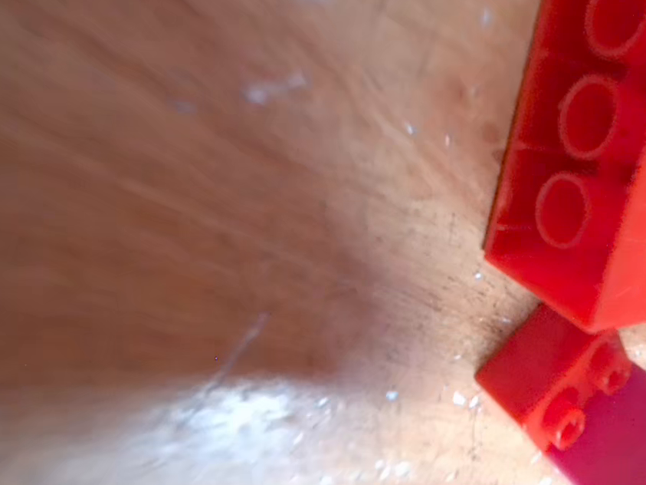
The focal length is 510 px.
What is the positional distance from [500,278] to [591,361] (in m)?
0.03

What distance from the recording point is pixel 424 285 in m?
0.10

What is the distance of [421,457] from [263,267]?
0.212ft

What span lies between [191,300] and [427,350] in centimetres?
4.9

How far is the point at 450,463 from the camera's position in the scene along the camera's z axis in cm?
12.7

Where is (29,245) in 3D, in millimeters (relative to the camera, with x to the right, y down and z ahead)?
(-34, 1, 75)

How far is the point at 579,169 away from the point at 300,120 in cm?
5.3

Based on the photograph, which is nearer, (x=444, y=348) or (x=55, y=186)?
(x=55, y=186)

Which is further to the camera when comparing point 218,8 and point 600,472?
point 600,472

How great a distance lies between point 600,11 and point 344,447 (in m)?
0.09

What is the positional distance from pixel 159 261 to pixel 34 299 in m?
0.01

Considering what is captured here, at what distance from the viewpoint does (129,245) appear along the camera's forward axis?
79 millimetres

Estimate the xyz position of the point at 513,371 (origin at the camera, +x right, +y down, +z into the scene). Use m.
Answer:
(0.044, 0.028, 0.112)

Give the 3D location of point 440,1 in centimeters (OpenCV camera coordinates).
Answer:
(1.9, -3.5, 8.1)

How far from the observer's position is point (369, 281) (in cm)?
9.6

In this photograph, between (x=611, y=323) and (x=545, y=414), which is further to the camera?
(x=545, y=414)

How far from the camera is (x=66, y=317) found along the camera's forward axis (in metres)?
0.08

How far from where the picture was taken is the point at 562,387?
0.10m

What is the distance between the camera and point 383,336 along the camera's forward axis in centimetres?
10.2

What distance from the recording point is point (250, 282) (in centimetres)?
8.8

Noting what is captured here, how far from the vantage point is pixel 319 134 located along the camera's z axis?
8.3 centimetres
